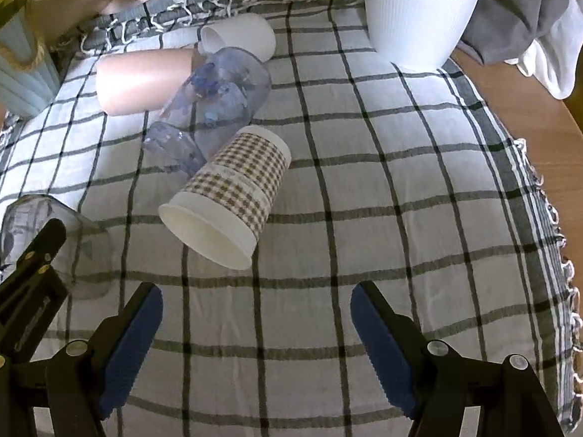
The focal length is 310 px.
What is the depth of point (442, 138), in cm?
25.7
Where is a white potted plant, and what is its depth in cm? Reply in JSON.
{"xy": [405, 22], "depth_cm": 25.2}
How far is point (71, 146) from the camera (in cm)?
32.7
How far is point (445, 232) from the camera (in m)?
0.218
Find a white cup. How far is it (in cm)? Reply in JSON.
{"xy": [247, 31], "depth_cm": 28.3}
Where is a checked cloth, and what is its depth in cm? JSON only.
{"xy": [258, 404], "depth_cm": 18.5}
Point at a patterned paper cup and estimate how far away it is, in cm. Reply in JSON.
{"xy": [219, 214], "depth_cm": 18.4}
